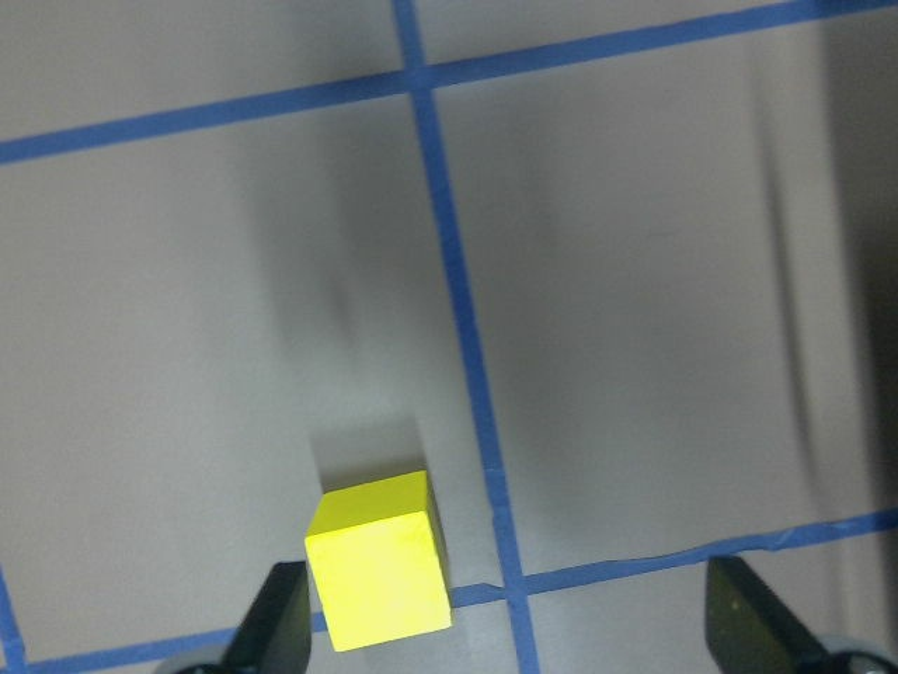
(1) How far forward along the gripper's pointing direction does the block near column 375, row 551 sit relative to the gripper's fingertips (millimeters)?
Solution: 98 mm
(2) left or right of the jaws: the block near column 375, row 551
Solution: left
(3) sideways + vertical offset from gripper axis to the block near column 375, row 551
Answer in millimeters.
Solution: left: 44 mm and down: 39 mm
